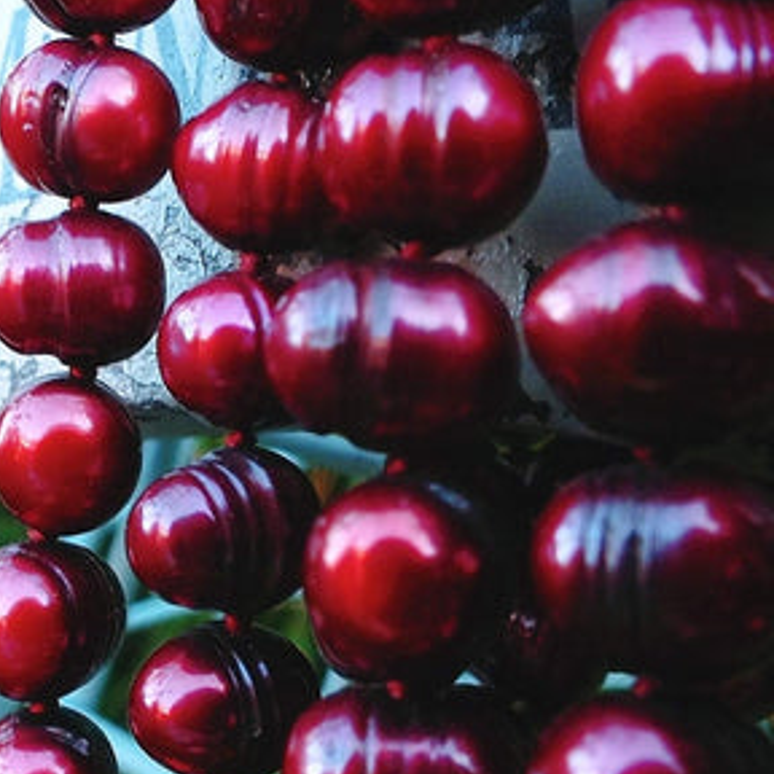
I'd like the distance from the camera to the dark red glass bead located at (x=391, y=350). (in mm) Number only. 105
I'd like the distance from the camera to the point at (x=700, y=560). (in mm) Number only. 100
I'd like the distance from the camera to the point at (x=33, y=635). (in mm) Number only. 125
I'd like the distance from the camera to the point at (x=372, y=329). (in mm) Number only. 105
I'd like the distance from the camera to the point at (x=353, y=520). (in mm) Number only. 106
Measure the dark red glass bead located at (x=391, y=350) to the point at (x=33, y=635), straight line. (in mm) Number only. 30
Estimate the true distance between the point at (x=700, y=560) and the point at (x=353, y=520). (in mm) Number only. 15
